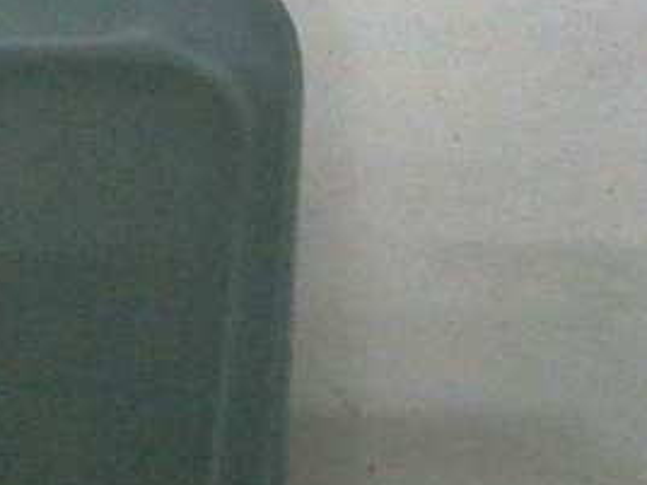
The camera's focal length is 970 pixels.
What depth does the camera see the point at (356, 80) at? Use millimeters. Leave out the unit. 168
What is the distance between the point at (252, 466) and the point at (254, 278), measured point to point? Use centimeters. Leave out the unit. 2.9
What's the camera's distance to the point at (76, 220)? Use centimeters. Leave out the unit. 14.3
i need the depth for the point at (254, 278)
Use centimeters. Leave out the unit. 13.3
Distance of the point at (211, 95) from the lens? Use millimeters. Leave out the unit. 161
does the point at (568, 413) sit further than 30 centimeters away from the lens no
